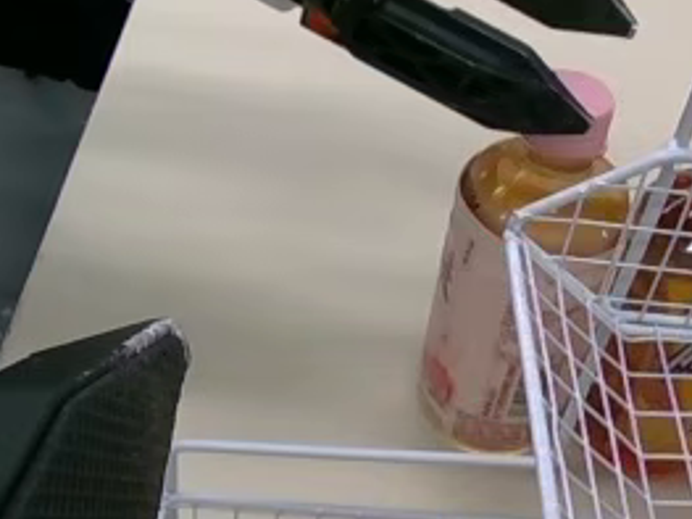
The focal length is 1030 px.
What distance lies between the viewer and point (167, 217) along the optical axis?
49.5 centimetres

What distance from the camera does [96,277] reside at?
18.29 inches

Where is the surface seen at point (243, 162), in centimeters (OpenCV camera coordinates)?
(-5.0, -4.9, 52.8)

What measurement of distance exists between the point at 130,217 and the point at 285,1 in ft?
0.636

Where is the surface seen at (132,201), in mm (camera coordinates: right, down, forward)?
(-99, -27, 502)

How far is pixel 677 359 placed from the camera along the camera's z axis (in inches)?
13.53

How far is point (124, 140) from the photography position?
53.5cm

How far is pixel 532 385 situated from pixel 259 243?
289 mm

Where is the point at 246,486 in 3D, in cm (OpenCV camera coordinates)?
(-3.6, 8.5, 39.0)

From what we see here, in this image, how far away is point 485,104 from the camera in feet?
1.021

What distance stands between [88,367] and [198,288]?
38.2cm

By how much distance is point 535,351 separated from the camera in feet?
0.738

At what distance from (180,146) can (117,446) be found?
0.460 metres

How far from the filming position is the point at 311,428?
41.2 cm

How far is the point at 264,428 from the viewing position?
1.347ft

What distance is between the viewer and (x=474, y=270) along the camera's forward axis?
13.82 inches
